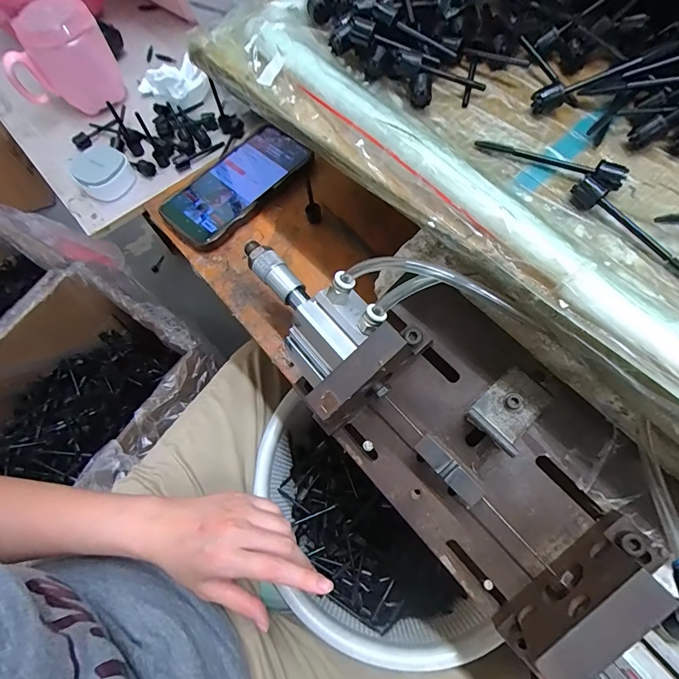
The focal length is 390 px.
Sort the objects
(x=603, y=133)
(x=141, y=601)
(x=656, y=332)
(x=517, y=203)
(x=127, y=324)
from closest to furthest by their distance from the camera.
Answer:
(x=656, y=332) → (x=517, y=203) → (x=603, y=133) → (x=141, y=601) → (x=127, y=324)

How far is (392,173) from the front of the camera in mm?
245

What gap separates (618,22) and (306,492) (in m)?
0.518

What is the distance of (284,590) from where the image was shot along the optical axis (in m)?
0.432

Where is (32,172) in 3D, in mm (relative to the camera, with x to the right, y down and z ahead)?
(-953, -519, 1215)

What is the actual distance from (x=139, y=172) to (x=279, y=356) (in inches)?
11.01

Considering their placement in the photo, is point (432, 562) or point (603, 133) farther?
point (432, 562)

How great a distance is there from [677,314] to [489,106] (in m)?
0.178

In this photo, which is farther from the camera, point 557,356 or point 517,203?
point 557,356

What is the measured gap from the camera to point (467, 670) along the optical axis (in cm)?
41.1

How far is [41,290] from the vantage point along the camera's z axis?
2.302 feet

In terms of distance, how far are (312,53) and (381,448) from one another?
290mm

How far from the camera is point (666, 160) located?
0.244 meters

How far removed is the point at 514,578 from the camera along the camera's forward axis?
0.843 feet

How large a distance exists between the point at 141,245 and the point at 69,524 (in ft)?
3.754

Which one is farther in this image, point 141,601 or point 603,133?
point 141,601

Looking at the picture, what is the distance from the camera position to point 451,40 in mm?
274

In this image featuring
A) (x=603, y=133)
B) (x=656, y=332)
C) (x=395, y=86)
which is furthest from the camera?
(x=395, y=86)

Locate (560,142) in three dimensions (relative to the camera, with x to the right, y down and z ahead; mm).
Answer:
(142, -126, 251)

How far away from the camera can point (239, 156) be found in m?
0.429

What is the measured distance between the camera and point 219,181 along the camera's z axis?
1.357ft

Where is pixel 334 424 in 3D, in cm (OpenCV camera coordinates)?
(-0.3, 6.3, 29.1)

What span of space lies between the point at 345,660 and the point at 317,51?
546mm
